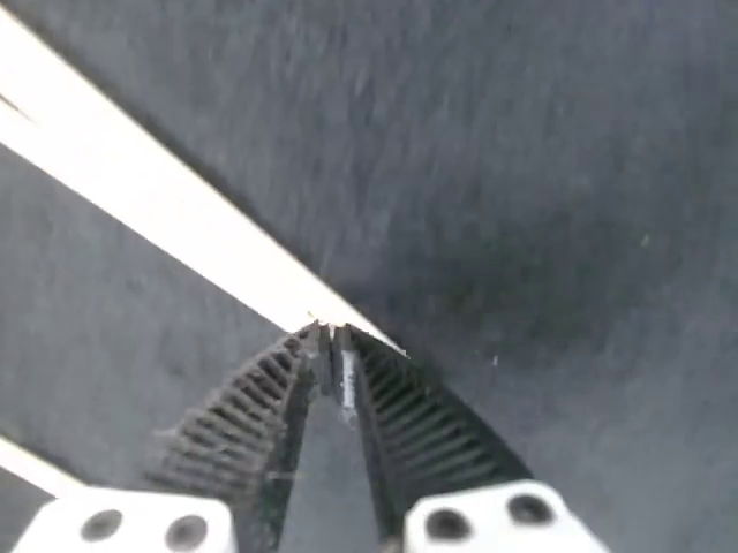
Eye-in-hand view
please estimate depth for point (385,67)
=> 0.107 m
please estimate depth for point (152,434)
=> 0.154 m
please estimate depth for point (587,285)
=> 0.127 m
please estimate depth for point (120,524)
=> 0.073 m
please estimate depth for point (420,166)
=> 0.115 m
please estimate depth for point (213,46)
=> 0.106 m
